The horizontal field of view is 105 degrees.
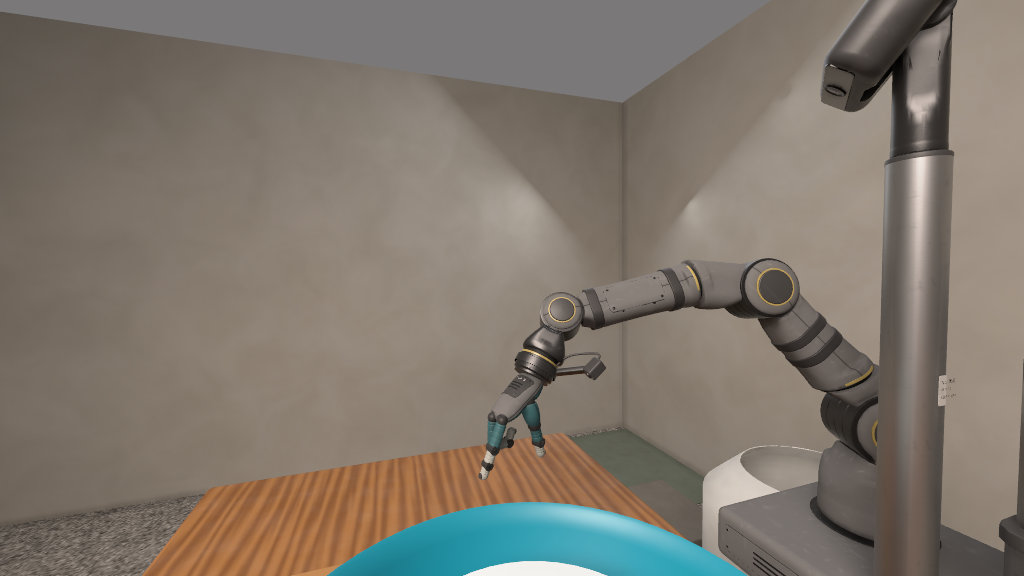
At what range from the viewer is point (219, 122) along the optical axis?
215.1cm

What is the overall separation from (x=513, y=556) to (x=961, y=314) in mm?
1663

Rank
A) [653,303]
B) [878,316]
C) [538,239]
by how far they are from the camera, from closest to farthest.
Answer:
1. [653,303]
2. [878,316]
3. [538,239]

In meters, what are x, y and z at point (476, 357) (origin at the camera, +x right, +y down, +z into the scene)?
(-0.238, 0.466, 2.665)

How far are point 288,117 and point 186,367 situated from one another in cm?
148.3

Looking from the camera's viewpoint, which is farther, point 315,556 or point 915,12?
point 315,556

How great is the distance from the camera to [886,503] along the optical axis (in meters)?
0.443

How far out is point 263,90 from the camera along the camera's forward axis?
2.212 metres

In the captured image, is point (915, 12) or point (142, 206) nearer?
point (915, 12)

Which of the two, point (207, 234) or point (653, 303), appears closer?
point (653, 303)

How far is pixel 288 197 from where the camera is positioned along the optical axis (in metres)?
2.271

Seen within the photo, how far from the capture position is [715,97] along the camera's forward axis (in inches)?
84.84

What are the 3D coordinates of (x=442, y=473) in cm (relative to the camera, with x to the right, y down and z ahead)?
(-14.8, 39.5, 84.7)

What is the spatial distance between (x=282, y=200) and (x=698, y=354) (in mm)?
2551

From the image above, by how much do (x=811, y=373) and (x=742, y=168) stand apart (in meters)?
1.738

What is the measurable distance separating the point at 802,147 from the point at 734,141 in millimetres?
372

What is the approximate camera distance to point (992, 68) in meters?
1.193

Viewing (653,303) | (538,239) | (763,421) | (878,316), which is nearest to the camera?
(653,303)

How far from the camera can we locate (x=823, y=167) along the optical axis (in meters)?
1.647

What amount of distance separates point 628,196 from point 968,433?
2.089 metres

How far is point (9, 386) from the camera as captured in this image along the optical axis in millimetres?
1917

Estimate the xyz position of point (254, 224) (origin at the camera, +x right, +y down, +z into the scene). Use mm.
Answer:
(-1439, -355, 2222)

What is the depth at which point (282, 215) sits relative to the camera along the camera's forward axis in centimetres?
226.4
